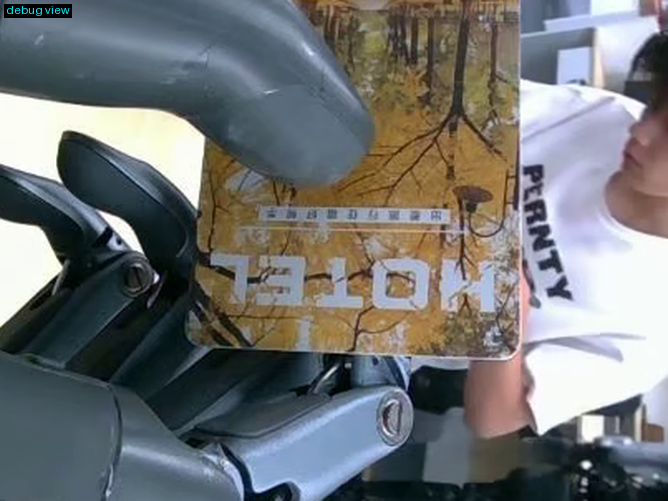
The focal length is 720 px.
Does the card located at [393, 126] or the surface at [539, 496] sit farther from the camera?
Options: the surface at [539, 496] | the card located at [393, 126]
the surface at [539, 496]
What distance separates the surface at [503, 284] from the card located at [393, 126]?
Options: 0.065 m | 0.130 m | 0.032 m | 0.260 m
0.032 m
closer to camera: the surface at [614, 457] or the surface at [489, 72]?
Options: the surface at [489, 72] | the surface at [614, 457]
the surface at [489, 72]
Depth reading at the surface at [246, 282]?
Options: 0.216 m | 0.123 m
0.123 m
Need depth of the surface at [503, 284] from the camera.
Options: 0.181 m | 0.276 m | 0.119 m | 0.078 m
0.119 m
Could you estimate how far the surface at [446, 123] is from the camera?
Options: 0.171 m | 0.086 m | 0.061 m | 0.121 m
0.121 m
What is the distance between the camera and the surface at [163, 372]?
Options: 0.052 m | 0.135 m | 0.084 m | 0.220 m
0.135 m
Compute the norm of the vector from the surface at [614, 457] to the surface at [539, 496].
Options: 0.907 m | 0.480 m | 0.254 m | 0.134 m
0.254 m
